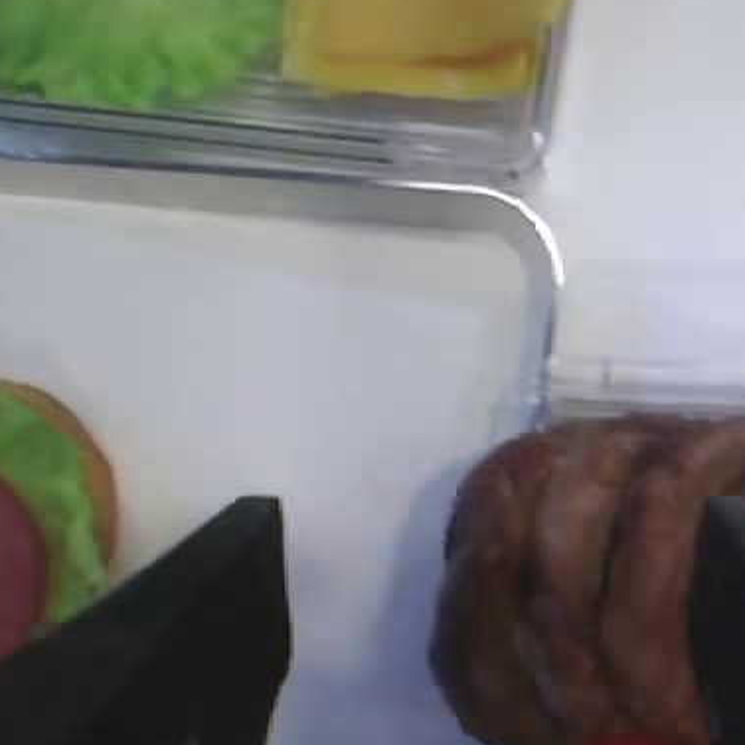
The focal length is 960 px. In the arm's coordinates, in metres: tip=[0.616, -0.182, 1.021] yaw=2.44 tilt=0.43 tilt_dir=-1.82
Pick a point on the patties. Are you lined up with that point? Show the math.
Patties: pixel (647, 560)
Spot straight below the gripper: (578, 477)
Offset right in the picture ≈ 0.016 m
Offset up in the picture ≈ -0.019 m
Picture right, in the arm's axes = (cos(yaw), sin(yaw)) = (cos(2.44), sin(2.44)) = (-0.764, 0.645)
Picture up, in the arm's axes = (-sin(yaw), cos(yaw)) = (-0.645, -0.764)
Move = offset right * picture right + offset up * picture up = 0.016 * (-0.764, 0.645) + (-0.019) * (-0.645, -0.764) = (0.000, 0.025) m
Target = tip + move = (0.616, -0.182) + (0.000, 0.025) = (0.616, -0.157) m
Length of the move = sqrt(0.000^2 + 0.025^2) = 0.025 m
Lined up (within 0.02 m)? 0.025 >= 0.02, so no
